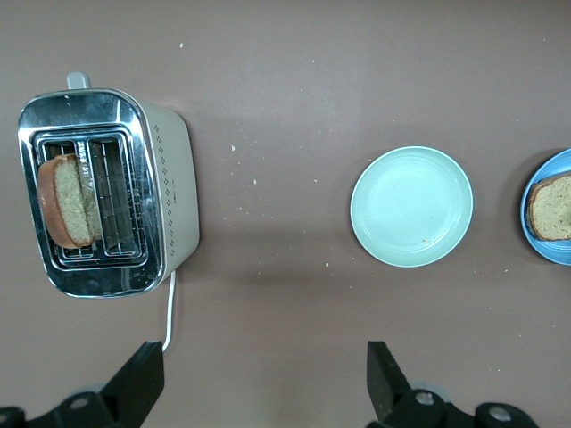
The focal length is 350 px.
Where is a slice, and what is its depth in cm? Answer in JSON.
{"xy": [550, 195], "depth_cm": 54.9}
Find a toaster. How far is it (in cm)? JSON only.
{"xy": [129, 143], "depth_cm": 39.2}
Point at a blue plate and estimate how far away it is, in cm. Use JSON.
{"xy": [556, 251], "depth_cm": 57.8}
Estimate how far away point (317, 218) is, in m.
0.588
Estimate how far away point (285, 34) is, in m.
0.538
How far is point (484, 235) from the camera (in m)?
0.590
